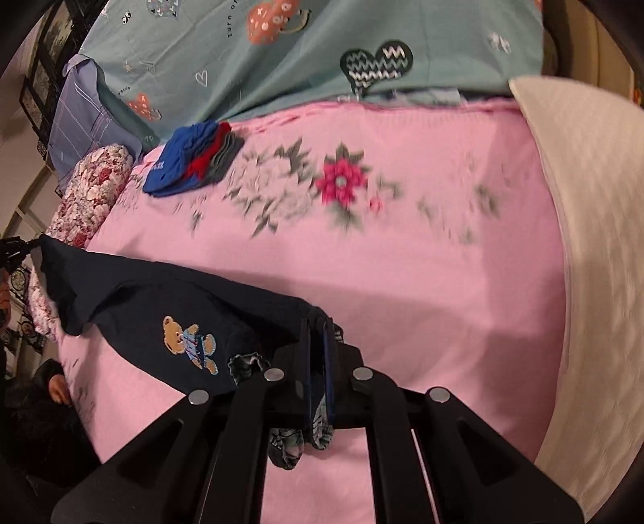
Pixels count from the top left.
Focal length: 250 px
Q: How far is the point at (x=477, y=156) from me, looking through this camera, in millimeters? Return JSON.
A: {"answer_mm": 285}
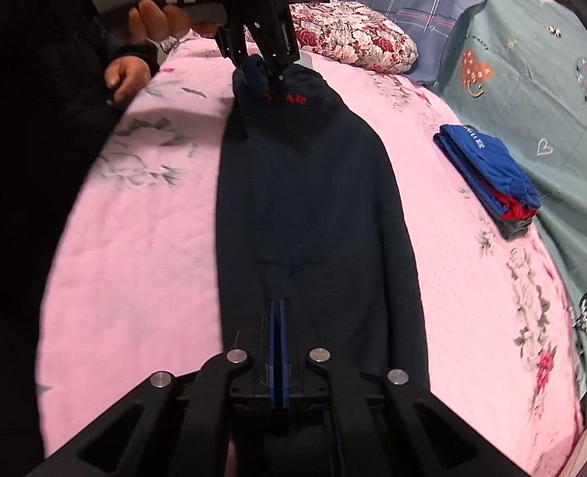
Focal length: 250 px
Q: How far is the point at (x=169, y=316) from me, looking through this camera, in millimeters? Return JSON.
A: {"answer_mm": 127}
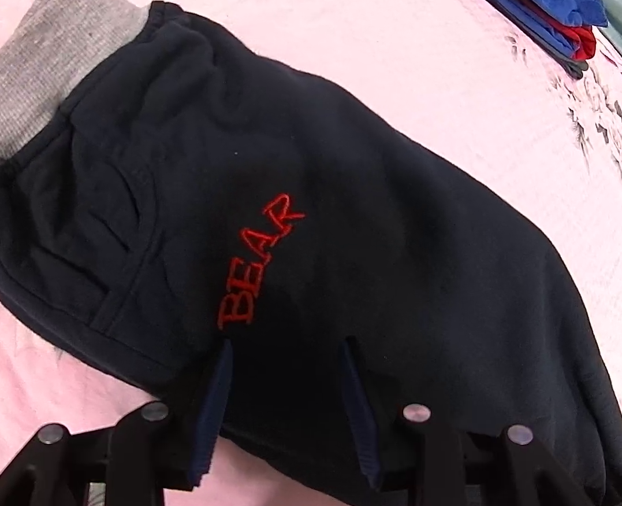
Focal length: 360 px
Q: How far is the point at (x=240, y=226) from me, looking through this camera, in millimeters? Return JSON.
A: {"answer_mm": 123}
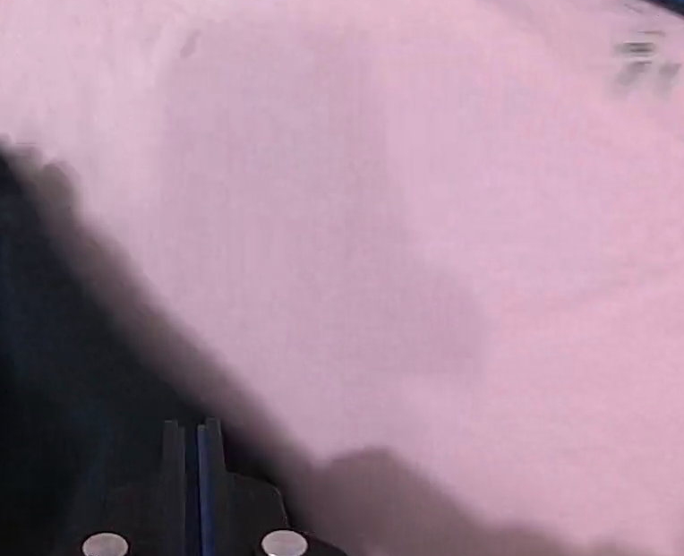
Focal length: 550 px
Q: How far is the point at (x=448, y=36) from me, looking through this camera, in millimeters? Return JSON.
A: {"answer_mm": 233}
